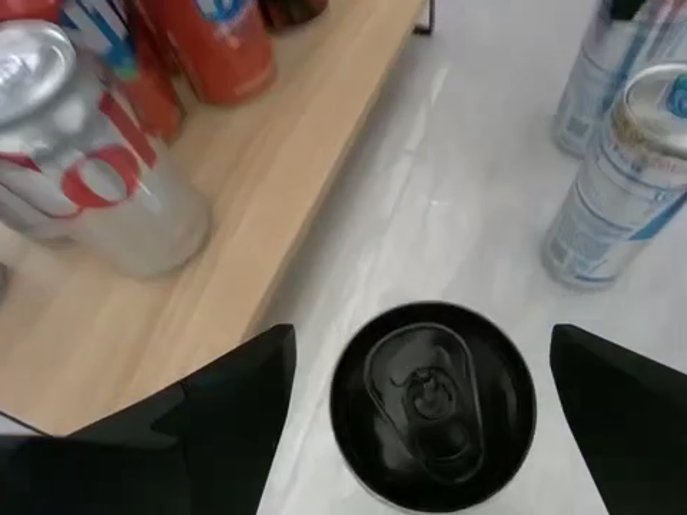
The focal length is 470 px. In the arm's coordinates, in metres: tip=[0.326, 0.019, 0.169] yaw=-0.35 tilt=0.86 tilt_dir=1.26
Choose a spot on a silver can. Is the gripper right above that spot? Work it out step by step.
Silver can: pixel (639, 27)
Spot straight below the gripper: (409, 447)
Error right in the image ≈ 0.129 m
Error up in the image ≈ 0.195 m
Image right, in the arm's axes = (cos(yaw), sin(yaw)) = (cos(-0.35), sin(-0.35)) = (0.939, -0.343)
Image up, in the arm's axes = (-sin(yaw), cos(yaw)) = (0.343, 0.939)
Move = error right × image right + error up × image up = 0.129 × (0.939, -0.343) + 0.195 × (0.343, 0.939) = (0.188, 0.139) m
New position = tip + move = (0.326, 0.019) + (0.188, 0.139) = (0.514, 0.158) m
Length of the move = √(0.188² + 0.139²) = 0.234 m
Lined up (within 0.02 m)? 0.234 ≥ 0.02, so no
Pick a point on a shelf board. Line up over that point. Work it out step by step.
Shelf board: pixel (95, 335)
Spot straight below the gripper: (409, 447)
Error right in the image ≈ -0.170 m
Error up in the image ≈ 0.052 m
Image right, in the arm's axes = (cos(yaw), sin(yaw)) = (cos(-0.35), sin(-0.35)) = (0.939, -0.343)
Image up, in the arm's axes = (-sin(yaw), cos(yaw)) = (0.343, 0.939)
Move = error right × image right + error up × image up = -0.170 × (0.939, -0.343) + 0.052 × (0.343, 0.939) = (-0.142, 0.107) m
New position = tip + move = (0.326, 0.019) + (-0.142, 0.107) = (0.184, 0.126) m
Length of the move = √((-0.142)² + 0.107²) = 0.178 m
Lined up already (within 0.02 m)? 0.178 ≥ 0.02, so no
